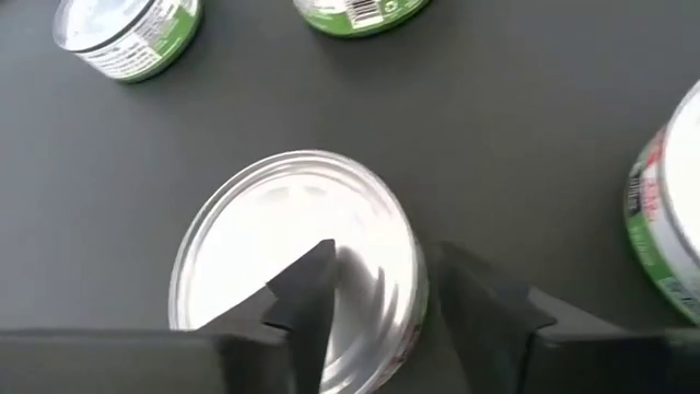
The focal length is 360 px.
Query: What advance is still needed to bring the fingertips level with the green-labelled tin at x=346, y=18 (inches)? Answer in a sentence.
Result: The axial distance from the jaws to the green-labelled tin at x=346, y=18 is 3.4in.
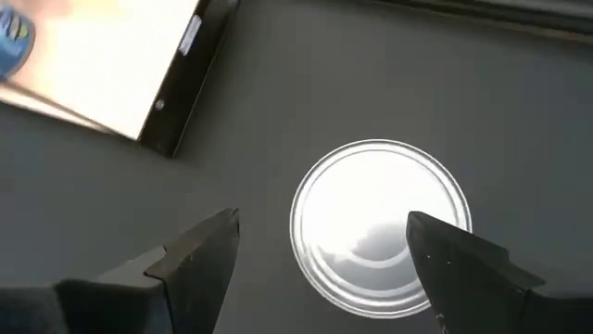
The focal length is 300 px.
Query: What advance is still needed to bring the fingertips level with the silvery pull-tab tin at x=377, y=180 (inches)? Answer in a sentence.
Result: The axial distance from the jaws to the silvery pull-tab tin at x=377, y=180 is 1.7in.
